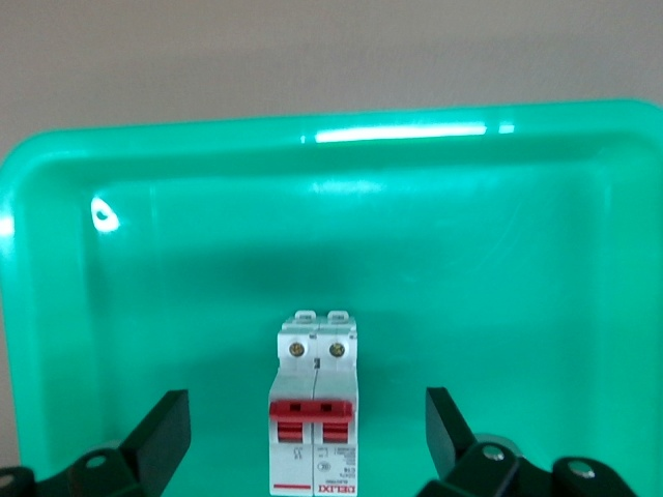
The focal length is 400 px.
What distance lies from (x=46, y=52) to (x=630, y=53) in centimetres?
30.3

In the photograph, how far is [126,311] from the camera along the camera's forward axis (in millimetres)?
223

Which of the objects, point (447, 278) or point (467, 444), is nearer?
point (467, 444)

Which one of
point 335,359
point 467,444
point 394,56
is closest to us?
point 467,444

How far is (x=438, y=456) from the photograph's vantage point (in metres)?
0.129

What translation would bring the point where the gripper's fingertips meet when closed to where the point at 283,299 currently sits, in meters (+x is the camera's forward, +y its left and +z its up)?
(0.055, 0.017, 0.033)

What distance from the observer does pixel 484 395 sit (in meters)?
0.220

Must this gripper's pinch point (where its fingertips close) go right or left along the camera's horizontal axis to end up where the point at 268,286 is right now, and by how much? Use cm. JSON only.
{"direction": "left", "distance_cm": 2.5}

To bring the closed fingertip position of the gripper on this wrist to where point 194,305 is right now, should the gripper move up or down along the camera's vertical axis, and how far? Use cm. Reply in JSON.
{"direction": "up", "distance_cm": 2.9}

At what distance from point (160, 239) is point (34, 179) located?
0.206ft

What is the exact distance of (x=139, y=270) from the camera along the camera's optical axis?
0.220m

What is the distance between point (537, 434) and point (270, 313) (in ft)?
0.534

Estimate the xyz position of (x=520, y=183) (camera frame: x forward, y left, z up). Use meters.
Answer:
(0.209, -0.098, 0.035)

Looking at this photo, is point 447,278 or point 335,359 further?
point 447,278

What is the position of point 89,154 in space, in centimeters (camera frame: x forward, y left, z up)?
(18.6, 11.5, 4.5)

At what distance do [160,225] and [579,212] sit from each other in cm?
22.4

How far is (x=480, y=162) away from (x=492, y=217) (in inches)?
1.19

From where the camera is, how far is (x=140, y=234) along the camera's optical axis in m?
0.218

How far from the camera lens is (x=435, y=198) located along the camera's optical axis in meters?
0.212

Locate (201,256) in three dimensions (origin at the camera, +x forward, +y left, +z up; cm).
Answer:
(21.8, 7.2, -0.3)

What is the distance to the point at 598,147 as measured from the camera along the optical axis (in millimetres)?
189

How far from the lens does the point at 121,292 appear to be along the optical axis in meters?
0.222

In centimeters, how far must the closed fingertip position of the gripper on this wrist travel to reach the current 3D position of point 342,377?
1.8

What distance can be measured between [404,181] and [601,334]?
0.132m

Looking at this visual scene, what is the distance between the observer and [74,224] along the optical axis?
8.48 inches

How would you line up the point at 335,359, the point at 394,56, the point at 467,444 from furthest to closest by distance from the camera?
the point at 394,56 → the point at 335,359 → the point at 467,444

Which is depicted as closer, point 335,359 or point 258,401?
point 335,359
